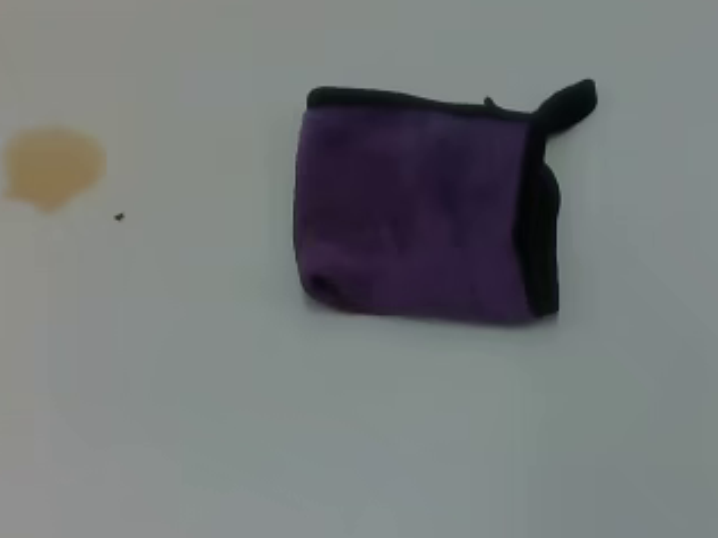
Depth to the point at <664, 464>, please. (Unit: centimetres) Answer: 52.6 cm
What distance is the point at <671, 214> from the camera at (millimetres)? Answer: 594 mm
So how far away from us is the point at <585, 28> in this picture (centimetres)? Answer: 65.7 cm
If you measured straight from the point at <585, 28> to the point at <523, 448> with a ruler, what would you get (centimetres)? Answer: 22.6 cm
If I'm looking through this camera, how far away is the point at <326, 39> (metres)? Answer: 0.657 m
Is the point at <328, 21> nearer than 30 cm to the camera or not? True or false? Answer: false
